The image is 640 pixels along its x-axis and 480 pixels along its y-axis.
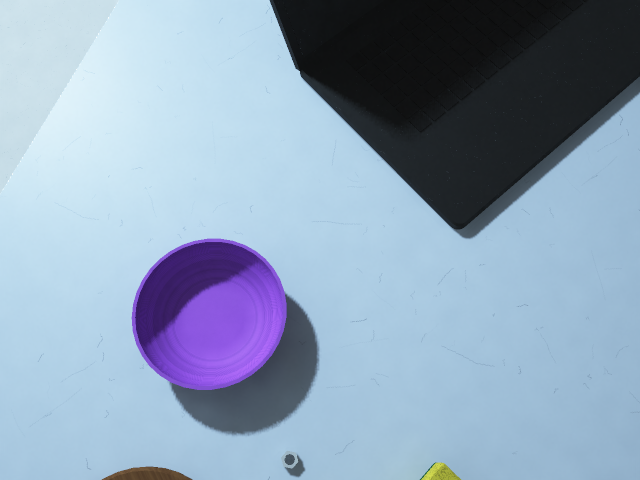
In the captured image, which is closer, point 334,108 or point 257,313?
point 257,313

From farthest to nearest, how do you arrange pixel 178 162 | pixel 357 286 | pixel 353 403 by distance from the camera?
pixel 178 162, pixel 357 286, pixel 353 403

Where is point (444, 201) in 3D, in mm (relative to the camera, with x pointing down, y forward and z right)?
(-37, 577, 118)

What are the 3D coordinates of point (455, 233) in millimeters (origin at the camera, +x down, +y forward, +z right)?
(-6, 579, 129)

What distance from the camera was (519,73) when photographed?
62.7 cm

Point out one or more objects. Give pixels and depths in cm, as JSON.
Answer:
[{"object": "bowl", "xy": [209, 314], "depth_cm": 54.7}]

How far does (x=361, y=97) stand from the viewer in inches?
24.25

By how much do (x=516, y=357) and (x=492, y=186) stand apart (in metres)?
0.16

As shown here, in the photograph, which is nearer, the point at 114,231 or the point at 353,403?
the point at 353,403

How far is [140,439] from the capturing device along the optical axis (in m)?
0.51

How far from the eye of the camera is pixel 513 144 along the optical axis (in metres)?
0.60

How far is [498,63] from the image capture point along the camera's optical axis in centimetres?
62.9

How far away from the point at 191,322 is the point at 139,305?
4.9cm

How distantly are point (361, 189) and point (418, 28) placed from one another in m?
0.19

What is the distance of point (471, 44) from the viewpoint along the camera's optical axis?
63.9cm

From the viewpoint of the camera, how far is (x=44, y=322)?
548mm

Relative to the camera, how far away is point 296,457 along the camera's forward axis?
0.50m

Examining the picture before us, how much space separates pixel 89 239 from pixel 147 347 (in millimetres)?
131
